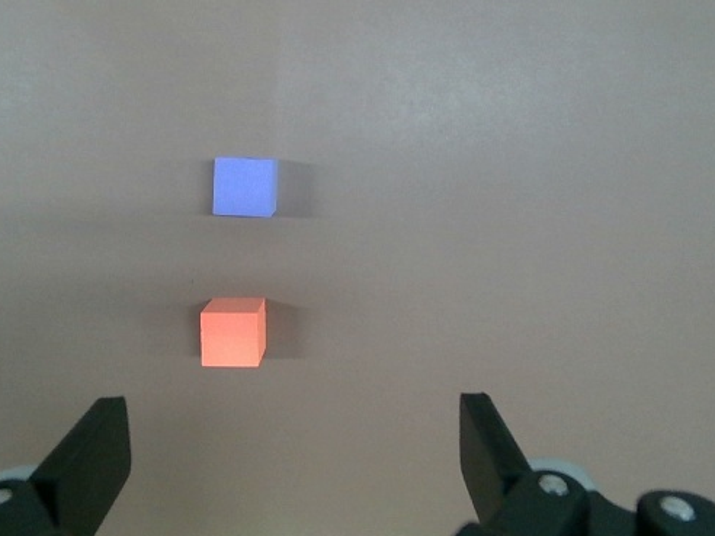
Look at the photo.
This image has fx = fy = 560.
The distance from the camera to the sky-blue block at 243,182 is 583 millimetres.
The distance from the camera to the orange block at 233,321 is 601 millimetres.
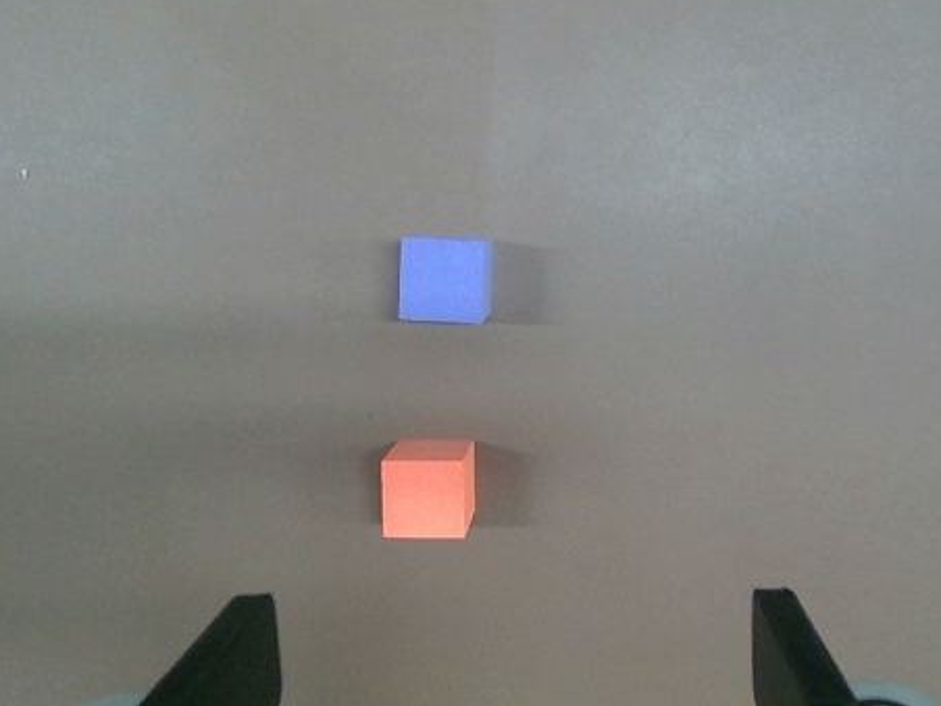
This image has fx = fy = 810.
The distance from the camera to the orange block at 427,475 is 600 millimetres.
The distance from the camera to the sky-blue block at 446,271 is 580 millimetres.
